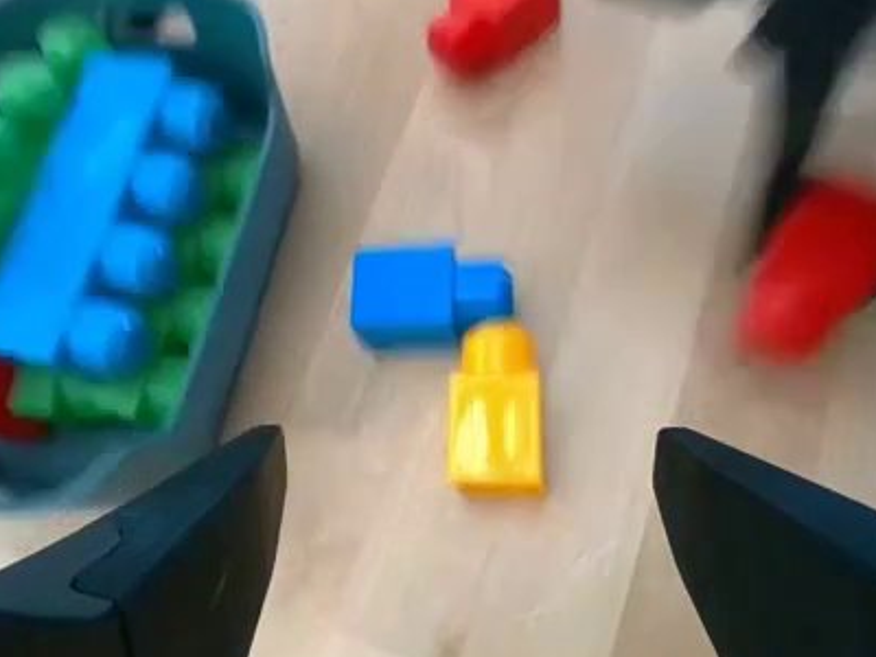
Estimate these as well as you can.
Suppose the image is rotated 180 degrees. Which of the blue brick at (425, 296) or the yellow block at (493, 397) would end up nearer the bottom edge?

The blue brick.

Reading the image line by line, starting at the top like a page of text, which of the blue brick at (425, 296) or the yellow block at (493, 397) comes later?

The yellow block.

